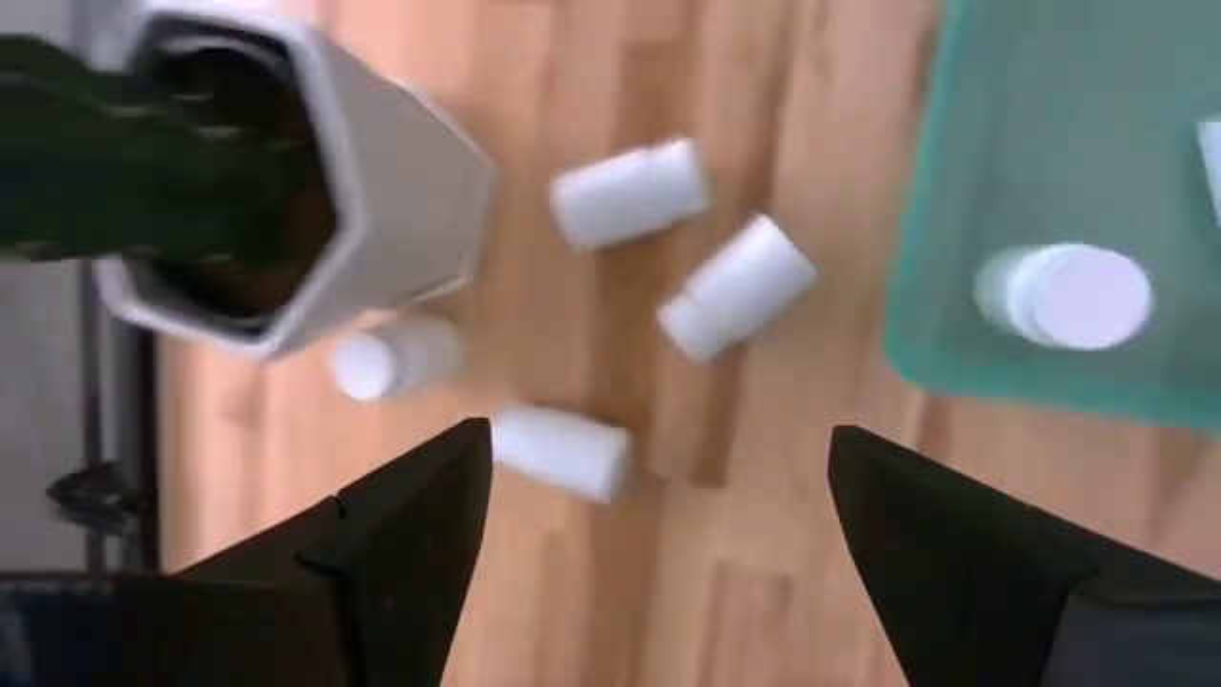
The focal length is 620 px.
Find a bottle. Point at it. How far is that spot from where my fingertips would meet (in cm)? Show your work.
Where the fingertips would meet: pixel (672, 457), depth ~ 11.0 cm
Bottle: pixel (1061, 292), depth ~ 21.8 cm
Forward = object depth - fingertip depth = 21.8 - 11.0 = 10.8 cm
Right of the fingertips ~ 14.9 cm
Down from the fingertips ~ -3.9 cm
Distance = sqrt(forward**2 + right**2 + down**2) = sqrt(10.8**2 + 14.9**2 + (-3.9)**2) = 18.8 cm
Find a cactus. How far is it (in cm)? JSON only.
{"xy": [142, 180], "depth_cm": 19.1}
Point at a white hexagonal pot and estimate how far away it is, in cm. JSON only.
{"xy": [409, 170], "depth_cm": 26.1}
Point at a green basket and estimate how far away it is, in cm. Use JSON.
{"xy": [1075, 79], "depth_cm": 26.7}
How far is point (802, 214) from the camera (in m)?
0.31
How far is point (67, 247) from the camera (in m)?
0.18
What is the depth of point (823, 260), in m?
0.31
